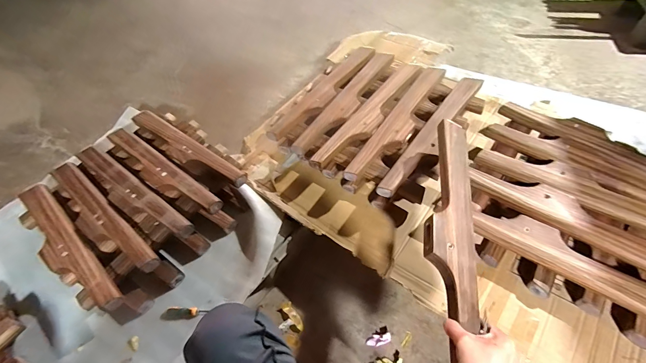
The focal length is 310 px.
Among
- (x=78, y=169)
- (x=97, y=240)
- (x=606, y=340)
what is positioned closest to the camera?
(x=606, y=340)

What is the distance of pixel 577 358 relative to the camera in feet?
2.109

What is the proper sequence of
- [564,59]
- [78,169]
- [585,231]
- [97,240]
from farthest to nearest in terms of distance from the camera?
1. [564,59]
2. [78,169]
3. [97,240]
4. [585,231]

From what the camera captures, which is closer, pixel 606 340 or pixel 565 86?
pixel 606 340

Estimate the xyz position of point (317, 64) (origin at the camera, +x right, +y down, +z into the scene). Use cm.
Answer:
(-3.2, -65.3, 171.3)

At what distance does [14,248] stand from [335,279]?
1043 mm

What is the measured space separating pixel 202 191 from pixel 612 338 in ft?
3.357

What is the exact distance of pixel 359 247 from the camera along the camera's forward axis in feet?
2.708

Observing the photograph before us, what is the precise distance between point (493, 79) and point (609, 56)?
932 mm

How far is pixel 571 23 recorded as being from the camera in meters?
1.808

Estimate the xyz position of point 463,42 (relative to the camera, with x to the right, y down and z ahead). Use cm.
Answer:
(80.9, -80.0, 176.4)

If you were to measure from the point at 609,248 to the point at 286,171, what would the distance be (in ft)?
2.885

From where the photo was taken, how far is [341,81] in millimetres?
1129

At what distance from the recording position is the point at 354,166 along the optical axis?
2.810 ft

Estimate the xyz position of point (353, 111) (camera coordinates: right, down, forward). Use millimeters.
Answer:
(102, -236, 1030)

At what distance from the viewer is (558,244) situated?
69.4 cm

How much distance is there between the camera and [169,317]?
780 mm

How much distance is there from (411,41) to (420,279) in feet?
3.815

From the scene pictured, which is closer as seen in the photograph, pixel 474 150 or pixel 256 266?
pixel 256 266

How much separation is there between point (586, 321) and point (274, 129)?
0.936 m

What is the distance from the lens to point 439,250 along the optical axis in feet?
1.887

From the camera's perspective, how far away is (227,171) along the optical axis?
89.6 cm

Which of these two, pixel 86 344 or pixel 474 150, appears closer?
pixel 86 344
